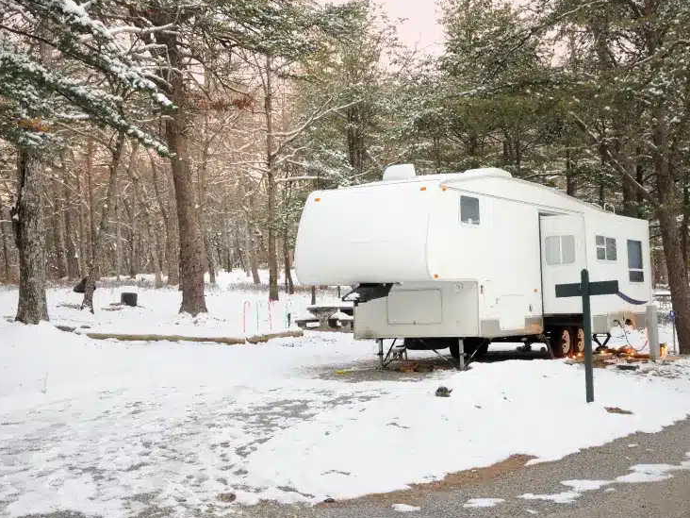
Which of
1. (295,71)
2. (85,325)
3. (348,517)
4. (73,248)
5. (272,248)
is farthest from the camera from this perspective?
(73,248)

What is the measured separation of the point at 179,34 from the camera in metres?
14.9

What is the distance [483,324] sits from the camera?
1136 centimetres

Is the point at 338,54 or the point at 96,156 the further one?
the point at 96,156

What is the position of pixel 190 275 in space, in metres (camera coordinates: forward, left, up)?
(19.01, 4.12, -0.45)

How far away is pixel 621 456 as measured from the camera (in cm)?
640

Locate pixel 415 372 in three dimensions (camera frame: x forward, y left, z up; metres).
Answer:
(12.06, -1.19, -1.91)

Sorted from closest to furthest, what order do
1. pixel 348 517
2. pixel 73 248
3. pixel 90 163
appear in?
pixel 348 517 < pixel 90 163 < pixel 73 248

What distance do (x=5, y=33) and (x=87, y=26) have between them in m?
3.95

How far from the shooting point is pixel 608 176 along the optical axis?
73.4 feet

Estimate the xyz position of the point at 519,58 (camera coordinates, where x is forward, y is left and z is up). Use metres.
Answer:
(14.59, -3.59, 4.10)

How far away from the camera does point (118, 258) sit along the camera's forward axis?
132 feet

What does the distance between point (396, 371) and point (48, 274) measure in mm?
49390

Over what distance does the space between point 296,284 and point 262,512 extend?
41089mm

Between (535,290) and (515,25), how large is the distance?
5.38 meters

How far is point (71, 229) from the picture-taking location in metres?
48.9

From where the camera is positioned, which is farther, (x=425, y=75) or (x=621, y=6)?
(x=425, y=75)

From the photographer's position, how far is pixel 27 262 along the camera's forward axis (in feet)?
45.2

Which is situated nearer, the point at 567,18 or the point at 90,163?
the point at 567,18

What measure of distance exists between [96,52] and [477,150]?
17.9 metres

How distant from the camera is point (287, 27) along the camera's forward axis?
47.9 ft

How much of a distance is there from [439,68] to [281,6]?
5979 millimetres

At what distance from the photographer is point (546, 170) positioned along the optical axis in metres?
25.3
